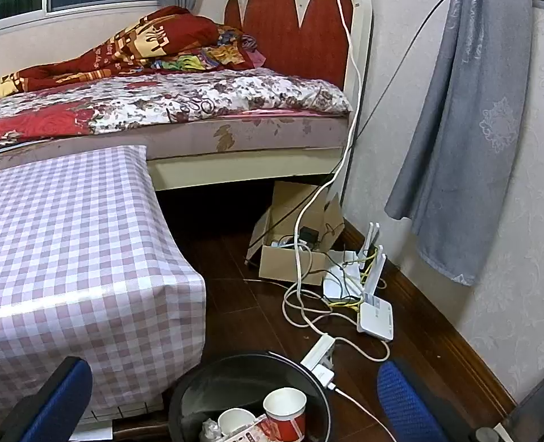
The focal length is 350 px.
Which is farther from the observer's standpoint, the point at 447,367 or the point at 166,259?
the point at 447,367

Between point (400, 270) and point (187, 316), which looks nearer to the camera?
point (187, 316)

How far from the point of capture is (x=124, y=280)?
1.188ft

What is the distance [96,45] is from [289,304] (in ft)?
6.36

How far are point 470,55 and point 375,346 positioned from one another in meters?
0.74

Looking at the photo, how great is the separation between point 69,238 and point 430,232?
683mm

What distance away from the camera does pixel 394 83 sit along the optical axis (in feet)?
3.15

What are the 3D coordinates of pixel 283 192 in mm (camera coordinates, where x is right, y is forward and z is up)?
(39, 1205, 97)

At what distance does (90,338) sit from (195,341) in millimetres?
144

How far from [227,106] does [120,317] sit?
71.3cm

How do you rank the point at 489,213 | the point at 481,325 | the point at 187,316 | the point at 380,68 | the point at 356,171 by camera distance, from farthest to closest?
the point at 356,171, the point at 380,68, the point at 481,325, the point at 489,213, the point at 187,316

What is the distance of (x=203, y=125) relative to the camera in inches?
35.52

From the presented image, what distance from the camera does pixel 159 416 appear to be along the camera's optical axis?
21.28 inches

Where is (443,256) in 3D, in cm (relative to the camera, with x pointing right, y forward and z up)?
(36.0, 66.4, -6.5)

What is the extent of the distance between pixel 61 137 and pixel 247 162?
0.53 meters

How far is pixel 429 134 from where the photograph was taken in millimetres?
698

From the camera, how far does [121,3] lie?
5.775 feet

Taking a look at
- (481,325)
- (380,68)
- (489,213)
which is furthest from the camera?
(380,68)

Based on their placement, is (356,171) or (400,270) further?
(356,171)

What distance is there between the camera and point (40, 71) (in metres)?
1.37

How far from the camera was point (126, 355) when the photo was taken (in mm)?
392

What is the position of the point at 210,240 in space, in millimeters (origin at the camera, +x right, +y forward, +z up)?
(-219, 1229, -69)

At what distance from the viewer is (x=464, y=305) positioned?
2.668 ft
